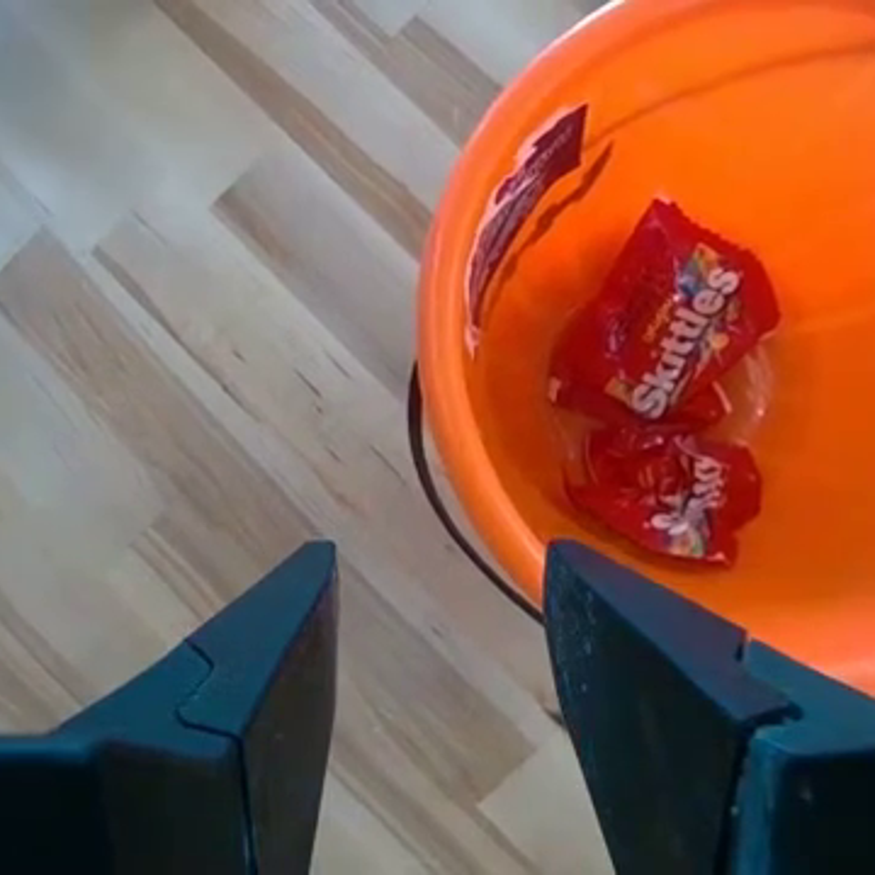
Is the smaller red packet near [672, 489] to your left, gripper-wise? Nope
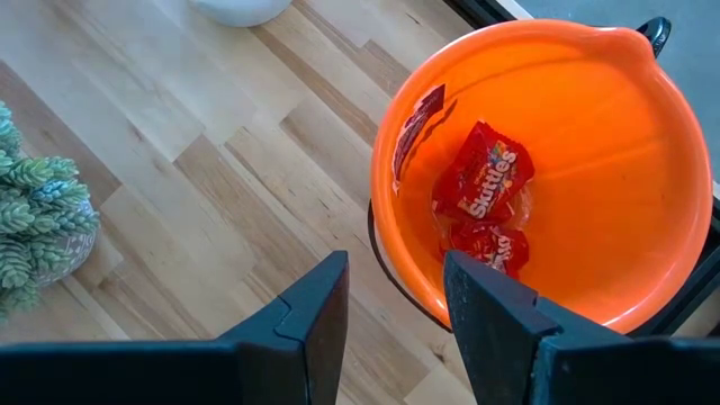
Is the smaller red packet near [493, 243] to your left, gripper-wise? Nope
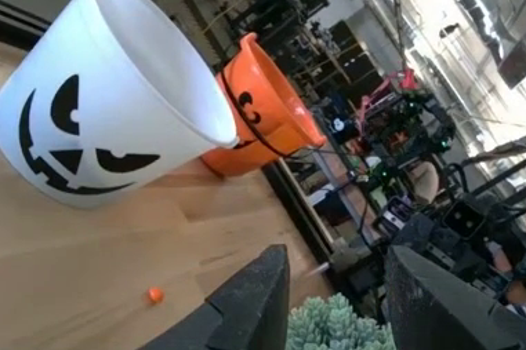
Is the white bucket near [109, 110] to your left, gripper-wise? Yep
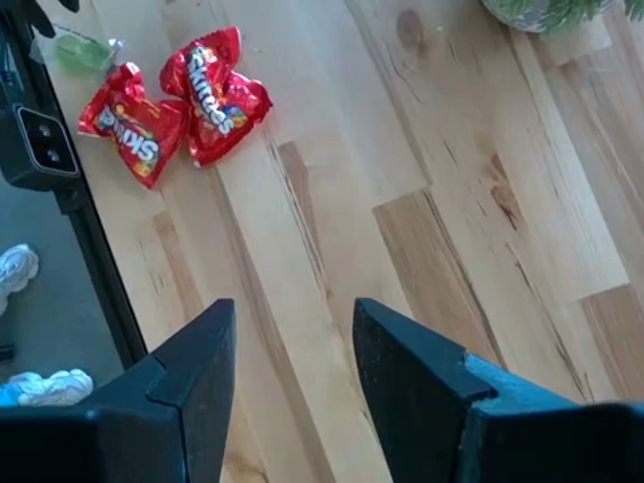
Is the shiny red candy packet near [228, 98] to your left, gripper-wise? Yep
